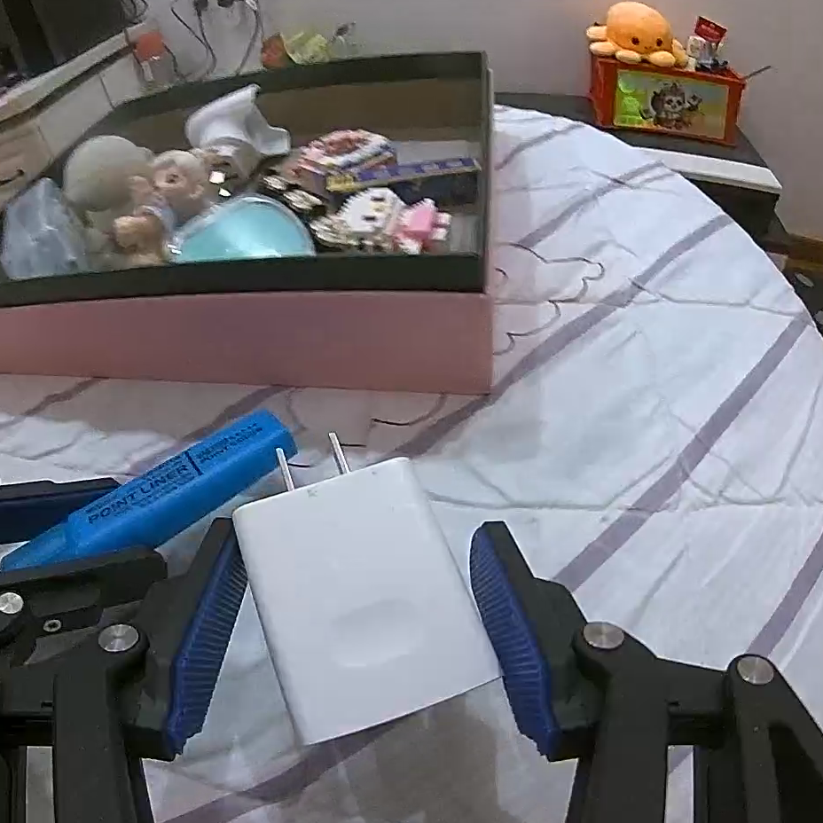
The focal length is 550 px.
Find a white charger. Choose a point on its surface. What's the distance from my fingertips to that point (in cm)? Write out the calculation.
Where the fingertips would meet: at (360, 548), depth: about 12.9 cm
White charger: at (373, 631), depth: about 9.0 cm
Forward = object depth - fingertip depth = 9.0 - 12.9 = -3.9 cm
Right of the fingertips: about 0.2 cm
Down from the fingertips: about 0.5 cm
Total distance = sqrt(forward^2 + right^2 + down^2) = sqrt((-3.9)^2 + 0.2^2 + 0.5^2) = 3.9 cm
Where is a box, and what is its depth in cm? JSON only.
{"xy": [678, 103], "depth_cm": 85.0}
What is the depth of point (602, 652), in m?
0.070
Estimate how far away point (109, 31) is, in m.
1.049
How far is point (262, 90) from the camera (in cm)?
33.3
